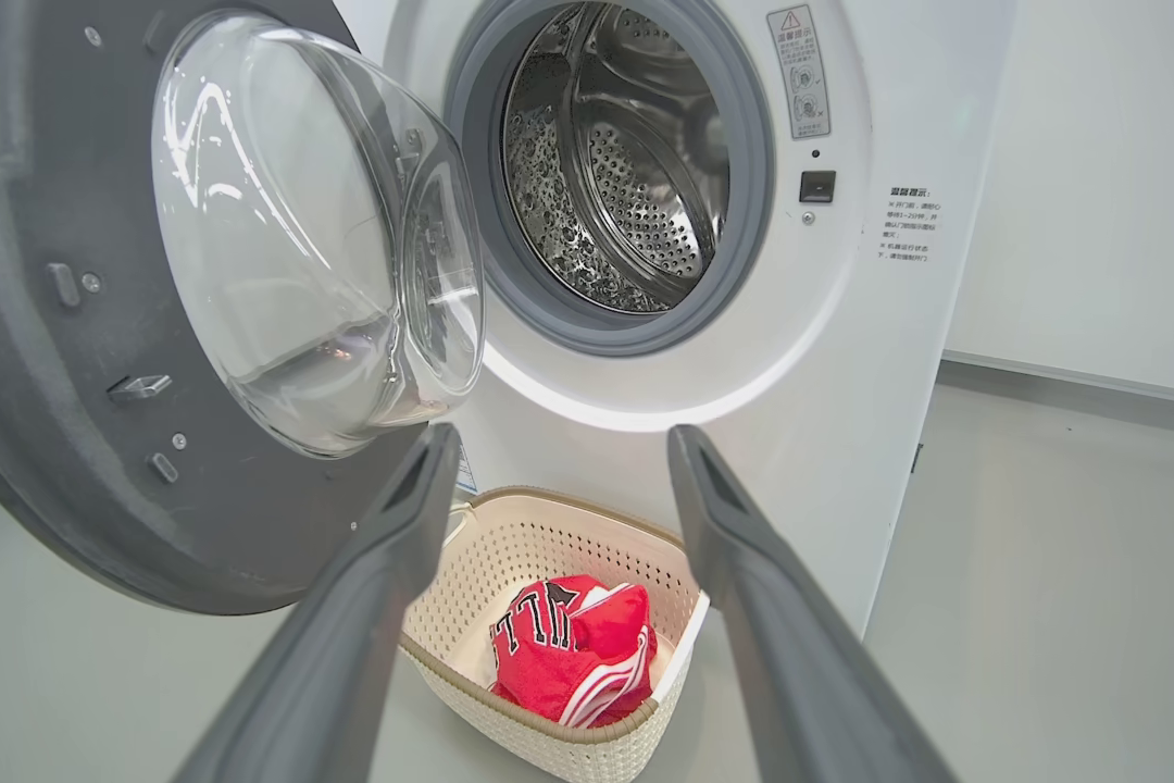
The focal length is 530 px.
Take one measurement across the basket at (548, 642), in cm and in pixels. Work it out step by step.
Actual size ≈ 25.5 cm
Edge pixels: (499, 742), (614, 512)
Size in the image = sqrt((614 - 499)^2 + (742 - 512)^2) = 257 px
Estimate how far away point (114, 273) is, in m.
0.216
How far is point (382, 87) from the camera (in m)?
0.370
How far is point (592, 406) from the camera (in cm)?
59.1
